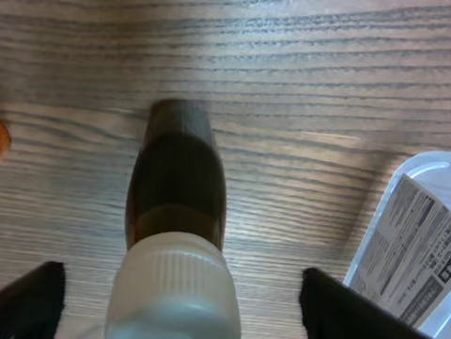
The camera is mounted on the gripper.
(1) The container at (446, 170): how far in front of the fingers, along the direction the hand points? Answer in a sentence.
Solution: The fingertips would come level with the container at (446, 170) after a forward move of 81 mm.
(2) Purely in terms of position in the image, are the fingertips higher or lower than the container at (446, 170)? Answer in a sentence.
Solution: In the image, the fingertips appear lower than the container at (446, 170).
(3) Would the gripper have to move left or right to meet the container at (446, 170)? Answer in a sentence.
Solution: In the photo, the container at (446, 170) is found to the right of the gripper.
